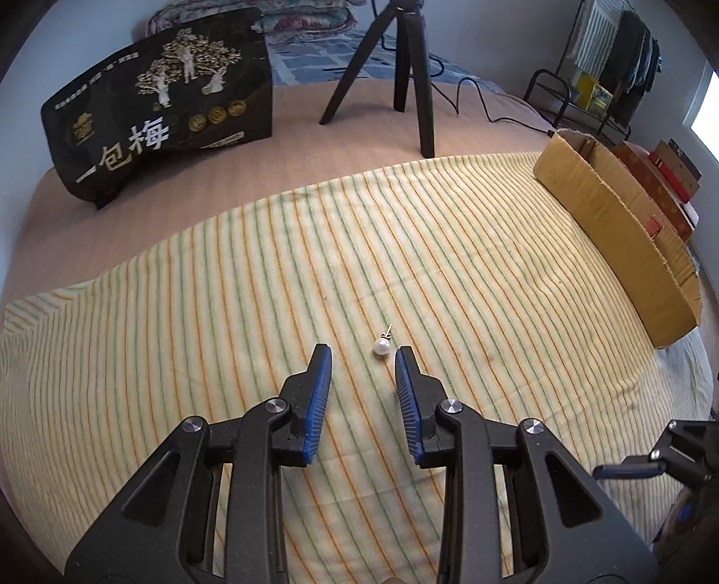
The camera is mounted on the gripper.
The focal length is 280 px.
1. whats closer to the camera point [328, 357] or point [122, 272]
When point [328, 357] and point [122, 272] are compared by distance to the camera, the closer is point [328, 357].
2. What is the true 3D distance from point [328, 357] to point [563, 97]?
The distance from point [328, 357] to point [563, 97] is 2.127 m.
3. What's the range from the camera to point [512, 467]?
Point [512, 467] is at a depth of 0.061 m.
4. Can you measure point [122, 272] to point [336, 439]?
The Euclidean distance from point [122, 272] to point [336, 439] measures 0.183 m.
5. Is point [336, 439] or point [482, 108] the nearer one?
Measured from the camera, the closer of point [336, 439] and point [482, 108] is point [336, 439].
